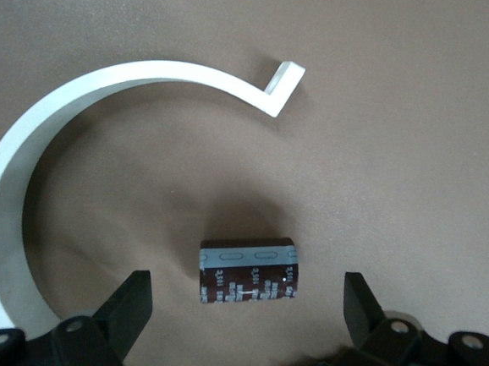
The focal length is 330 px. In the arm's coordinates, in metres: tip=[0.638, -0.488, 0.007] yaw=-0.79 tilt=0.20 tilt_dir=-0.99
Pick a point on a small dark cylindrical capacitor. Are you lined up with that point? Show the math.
Small dark cylindrical capacitor: at (247, 270)
Where the gripper would land: (247, 290)
Error right in the picture ≈ -0.002 m
Error up in the picture ≈ 0.019 m
Picture right, in the arm's axes = (cos(yaw), sin(yaw)) = (cos(-0.79), sin(-0.79)) = (0.704, -0.710)
Picture up, in the arm's axes = (-sin(yaw), cos(yaw)) = (0.710, 0.704)
Move = error right × picture right + error up × picture up = -0.002 × (0.704, -0.710) + 0.019 × (0.710, 0.704) = (0.012, 0.015) m
New position = tip + move = (0.638, -0.488) + (0.012, 0.015) = (0.650, -0.473) m
Distance to move = √(0.012² + 0.015²) = 0.019 m
Lined up (within 0.02 m)? 0.019 < 0.02, so yes
